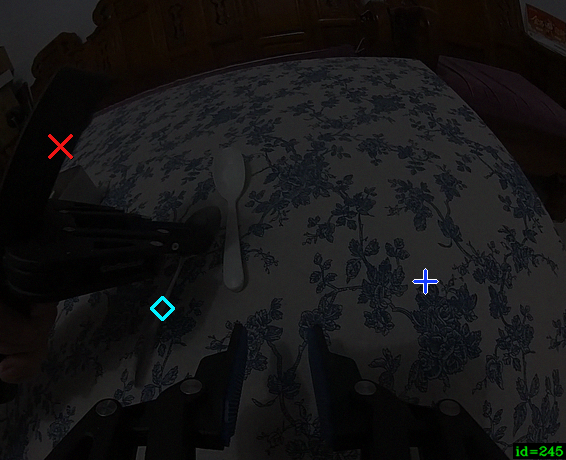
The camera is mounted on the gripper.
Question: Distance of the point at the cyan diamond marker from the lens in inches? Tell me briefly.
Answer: Depth: 7.3 inches.

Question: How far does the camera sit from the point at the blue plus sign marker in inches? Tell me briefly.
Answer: About 6.5 inches from the camera.

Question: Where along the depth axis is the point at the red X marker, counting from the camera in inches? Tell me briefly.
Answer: About 3.5 inches from the camera.

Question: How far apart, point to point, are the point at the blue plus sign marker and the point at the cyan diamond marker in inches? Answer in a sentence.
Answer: I'd say 7.2 inches.

